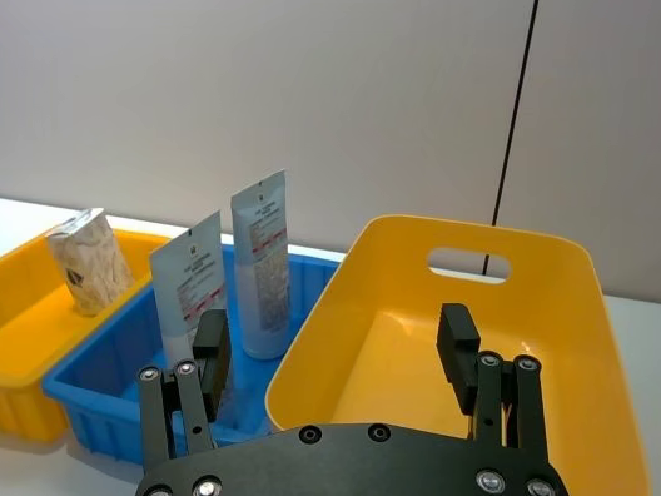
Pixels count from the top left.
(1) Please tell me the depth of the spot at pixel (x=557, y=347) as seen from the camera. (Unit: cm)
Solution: 41.3 centimeters
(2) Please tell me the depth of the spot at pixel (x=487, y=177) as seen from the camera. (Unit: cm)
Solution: 56.6 centimeters
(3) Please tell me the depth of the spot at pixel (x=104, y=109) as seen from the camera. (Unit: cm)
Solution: 65.7 centimeters
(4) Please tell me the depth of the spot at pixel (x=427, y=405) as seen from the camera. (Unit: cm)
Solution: 39.8 centimeters
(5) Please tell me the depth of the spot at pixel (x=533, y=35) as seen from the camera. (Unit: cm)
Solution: 48.4 centimeters
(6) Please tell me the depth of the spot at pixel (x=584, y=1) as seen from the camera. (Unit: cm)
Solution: 45.9 centimeters
